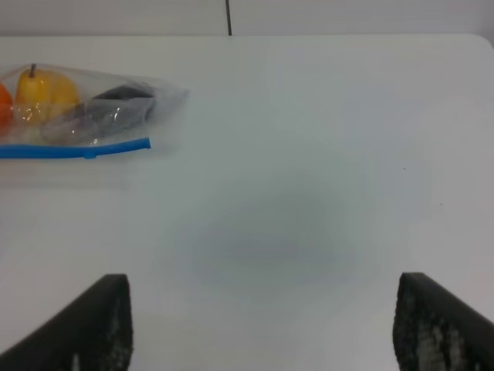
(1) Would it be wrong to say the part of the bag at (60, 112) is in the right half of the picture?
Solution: yes
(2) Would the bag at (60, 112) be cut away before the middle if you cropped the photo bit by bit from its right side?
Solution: no
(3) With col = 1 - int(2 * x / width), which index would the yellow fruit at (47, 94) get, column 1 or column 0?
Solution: column 1
